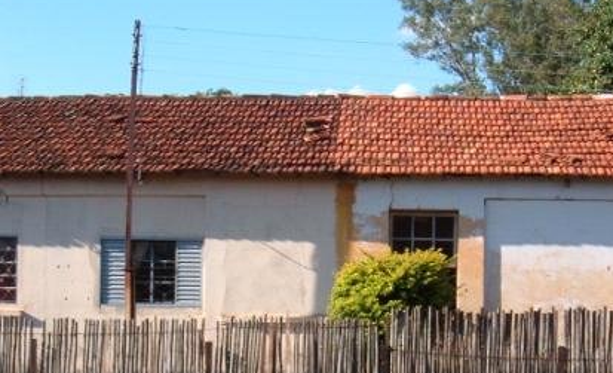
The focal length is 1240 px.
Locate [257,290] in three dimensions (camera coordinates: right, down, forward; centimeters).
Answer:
(-64, 137, 1638)

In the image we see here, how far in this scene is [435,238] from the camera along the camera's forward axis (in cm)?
1643

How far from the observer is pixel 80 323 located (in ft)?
42.2

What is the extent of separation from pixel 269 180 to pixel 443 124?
2.70 meters

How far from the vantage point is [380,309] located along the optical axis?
1412 centimetres

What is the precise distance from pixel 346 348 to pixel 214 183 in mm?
4676

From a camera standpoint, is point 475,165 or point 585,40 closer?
point 475,165

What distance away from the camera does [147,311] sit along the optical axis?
54.4ft

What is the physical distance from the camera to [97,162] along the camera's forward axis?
16.5 m

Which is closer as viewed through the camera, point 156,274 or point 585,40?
point 156,274

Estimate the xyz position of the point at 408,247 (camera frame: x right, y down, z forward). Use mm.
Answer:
(1357, 805, 16446)

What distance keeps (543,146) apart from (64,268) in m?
6.65

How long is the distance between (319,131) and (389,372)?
5491mm

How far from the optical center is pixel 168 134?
17.3 metres

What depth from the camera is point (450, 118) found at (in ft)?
57.6

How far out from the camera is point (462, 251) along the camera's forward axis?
1615 cm

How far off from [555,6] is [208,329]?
99.7 ft

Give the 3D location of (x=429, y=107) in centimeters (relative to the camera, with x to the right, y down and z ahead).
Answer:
(178, -114, 1792)

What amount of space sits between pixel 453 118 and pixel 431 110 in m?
0.43

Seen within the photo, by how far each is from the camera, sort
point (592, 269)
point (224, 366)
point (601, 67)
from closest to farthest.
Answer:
point (224, 366), point (592, 269), point (601, 67)

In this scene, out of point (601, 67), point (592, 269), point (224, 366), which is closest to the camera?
point (224, 366)

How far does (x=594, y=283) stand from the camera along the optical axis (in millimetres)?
16089

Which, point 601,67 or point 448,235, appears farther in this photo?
point 601,67
